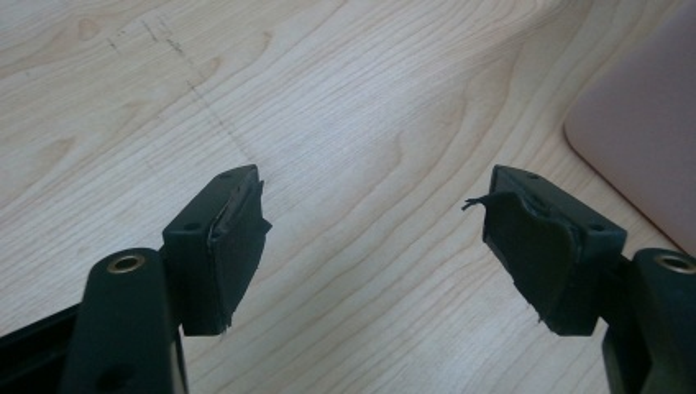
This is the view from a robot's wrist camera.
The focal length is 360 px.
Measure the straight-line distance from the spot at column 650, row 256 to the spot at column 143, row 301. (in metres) ~0.093 m.
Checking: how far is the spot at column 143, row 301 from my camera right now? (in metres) ~0.060 m.
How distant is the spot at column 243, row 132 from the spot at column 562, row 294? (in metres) ~0.153 m.
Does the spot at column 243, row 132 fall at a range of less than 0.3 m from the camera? Yes.
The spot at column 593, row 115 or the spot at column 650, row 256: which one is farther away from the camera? The spot at column 593, row 115.
